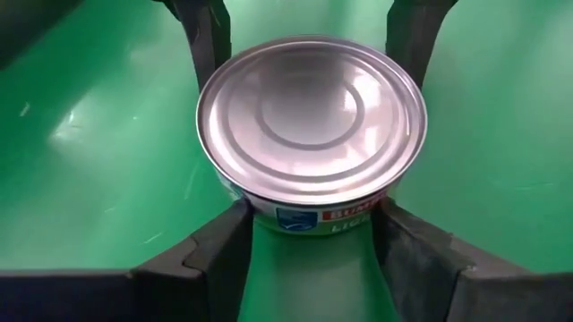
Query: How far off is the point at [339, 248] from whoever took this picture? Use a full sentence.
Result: The point at [339, 248] sits 5 in from the camera.
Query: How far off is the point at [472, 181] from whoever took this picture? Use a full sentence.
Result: The point at [472, 181] sits 5 in from the camera.
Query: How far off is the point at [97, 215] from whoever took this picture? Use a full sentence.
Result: The point at [97, 215] sits 5 in from the camera.
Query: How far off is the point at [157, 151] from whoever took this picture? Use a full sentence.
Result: The point at [157, 151] sits 6 in from the camera.
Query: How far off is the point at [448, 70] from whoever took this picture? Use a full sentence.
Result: The point at [448, 70] sits 7 in from the camera.
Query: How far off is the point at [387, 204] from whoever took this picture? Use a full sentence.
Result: The point at [387, 204] sits 4 in from the camera.
